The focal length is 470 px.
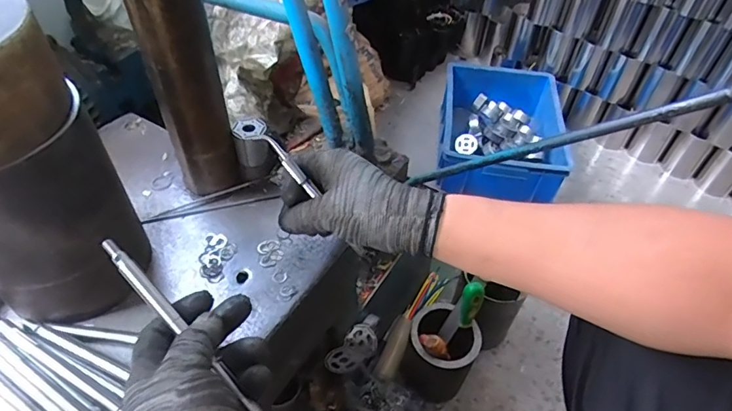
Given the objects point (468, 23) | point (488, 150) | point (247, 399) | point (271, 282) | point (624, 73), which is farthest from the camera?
point (468, 23)

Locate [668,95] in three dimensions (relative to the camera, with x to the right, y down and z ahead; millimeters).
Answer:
(741, -270, 1157)

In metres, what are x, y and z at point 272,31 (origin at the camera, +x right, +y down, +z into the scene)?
(-0.139, -0.257, 0.698)

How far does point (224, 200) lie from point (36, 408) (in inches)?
10.16

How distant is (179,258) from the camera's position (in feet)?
1.596

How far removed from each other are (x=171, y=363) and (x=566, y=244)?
292 millimetres

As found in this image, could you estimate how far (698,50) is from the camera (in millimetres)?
1081

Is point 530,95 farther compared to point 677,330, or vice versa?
point 530,95

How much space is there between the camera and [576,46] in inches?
51.08

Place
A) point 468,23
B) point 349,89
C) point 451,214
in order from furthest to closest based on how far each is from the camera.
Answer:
point 468,23 > point 349,89 > point 451,214

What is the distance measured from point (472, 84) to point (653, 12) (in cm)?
45.9

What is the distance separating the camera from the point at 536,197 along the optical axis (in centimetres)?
112.9

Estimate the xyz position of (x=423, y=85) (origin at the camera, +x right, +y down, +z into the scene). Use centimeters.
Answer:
(18.2, -38.2, 150.3)

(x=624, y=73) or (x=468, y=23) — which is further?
(x=468, y=23)

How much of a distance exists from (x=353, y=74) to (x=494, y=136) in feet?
2.158

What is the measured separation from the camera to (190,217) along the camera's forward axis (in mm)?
524

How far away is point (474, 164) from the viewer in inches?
21.46

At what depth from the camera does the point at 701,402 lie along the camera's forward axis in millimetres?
367

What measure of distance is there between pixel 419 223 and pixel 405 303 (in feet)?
1.657

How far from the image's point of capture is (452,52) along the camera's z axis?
164.4cm

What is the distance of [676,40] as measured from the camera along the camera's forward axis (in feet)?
3.662
